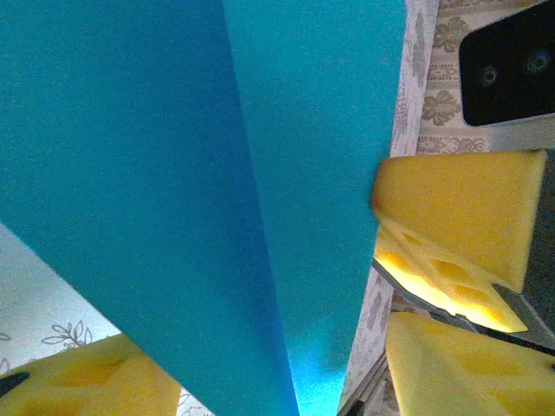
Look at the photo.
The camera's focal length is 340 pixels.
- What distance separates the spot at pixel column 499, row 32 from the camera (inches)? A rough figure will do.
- 5 inches
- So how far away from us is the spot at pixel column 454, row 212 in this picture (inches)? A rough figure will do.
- 3 inches
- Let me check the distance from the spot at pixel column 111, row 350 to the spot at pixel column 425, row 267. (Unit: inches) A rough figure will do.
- 3 inches
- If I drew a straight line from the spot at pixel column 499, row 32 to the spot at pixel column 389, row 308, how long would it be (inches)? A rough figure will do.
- 21 inches
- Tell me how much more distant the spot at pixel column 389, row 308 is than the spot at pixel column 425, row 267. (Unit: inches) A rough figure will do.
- 20 inches
